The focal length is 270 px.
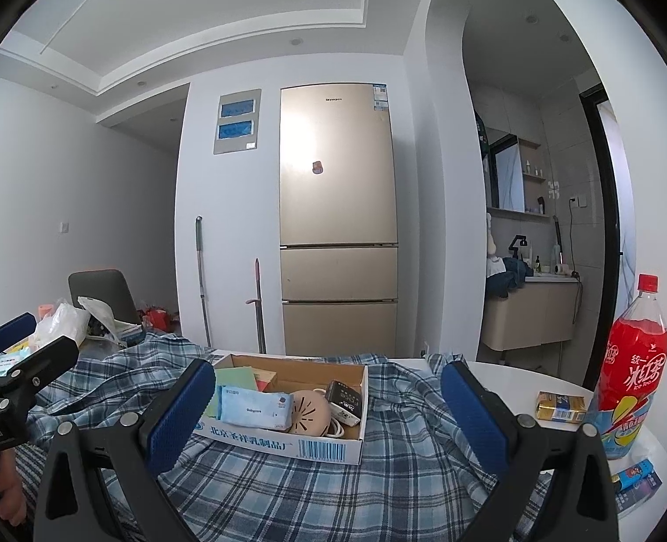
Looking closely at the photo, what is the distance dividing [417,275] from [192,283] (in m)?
1.55

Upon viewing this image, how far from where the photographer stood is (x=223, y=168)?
1.67 meters

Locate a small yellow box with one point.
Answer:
(562, 407)

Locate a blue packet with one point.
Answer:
(634, 471)

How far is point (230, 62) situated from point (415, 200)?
179.6 cm

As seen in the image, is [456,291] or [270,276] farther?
[270,276]

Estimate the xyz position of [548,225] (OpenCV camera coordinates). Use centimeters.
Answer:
(166.7, -37.8, 158.5)

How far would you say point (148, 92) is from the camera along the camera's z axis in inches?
64.07

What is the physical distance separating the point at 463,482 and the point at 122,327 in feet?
2.48

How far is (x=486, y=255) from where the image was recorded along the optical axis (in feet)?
4.04

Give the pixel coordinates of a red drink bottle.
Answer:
(632,372)

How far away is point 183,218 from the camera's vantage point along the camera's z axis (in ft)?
5.62

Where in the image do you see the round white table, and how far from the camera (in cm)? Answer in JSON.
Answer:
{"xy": [502, 372], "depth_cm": 41.9}

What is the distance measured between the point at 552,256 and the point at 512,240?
0.38 meters

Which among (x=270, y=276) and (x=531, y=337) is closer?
(x=531, y=337)

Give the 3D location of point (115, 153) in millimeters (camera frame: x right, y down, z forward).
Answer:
(-2455, -1386, 2105)

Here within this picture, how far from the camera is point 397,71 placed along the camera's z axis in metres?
1.57

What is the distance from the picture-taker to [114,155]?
2.09 meters

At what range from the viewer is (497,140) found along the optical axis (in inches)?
62.77

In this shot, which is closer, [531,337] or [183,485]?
[183,485]

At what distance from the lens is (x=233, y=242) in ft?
5.62
